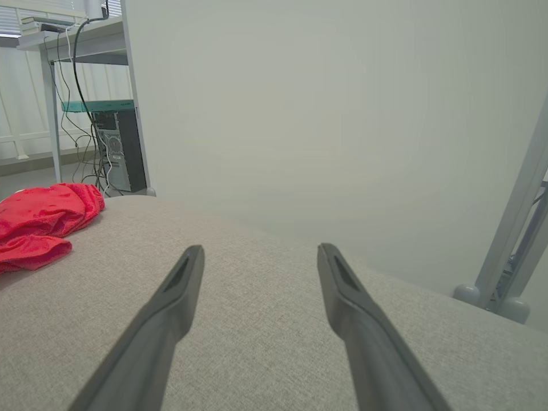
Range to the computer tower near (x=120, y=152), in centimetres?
145.8 centimetres
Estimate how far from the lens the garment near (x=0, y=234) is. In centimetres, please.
29.6 centimetres
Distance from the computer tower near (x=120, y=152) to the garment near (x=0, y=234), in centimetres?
130.4 centimetres
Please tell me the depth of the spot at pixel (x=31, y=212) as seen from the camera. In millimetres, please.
325 millimetres
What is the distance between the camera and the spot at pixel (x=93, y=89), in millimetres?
2141 millimetres
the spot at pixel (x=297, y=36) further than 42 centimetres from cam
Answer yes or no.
Yes
